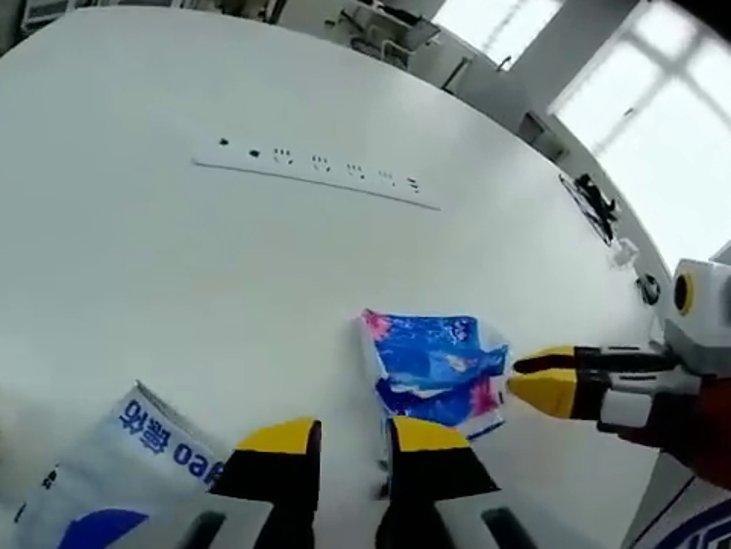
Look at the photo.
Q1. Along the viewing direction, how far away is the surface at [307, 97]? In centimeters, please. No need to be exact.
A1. Approximately 41 centimeters

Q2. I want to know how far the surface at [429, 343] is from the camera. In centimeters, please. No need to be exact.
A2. Approximately 25 centimeters

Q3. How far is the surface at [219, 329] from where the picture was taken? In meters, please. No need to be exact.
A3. Approximately 0.19 meters

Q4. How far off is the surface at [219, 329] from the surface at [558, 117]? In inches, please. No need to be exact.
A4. Approximately 112 inches

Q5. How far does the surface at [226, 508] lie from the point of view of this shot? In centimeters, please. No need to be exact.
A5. Approximately 6 centimeters

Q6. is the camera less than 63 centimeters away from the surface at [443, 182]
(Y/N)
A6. Y

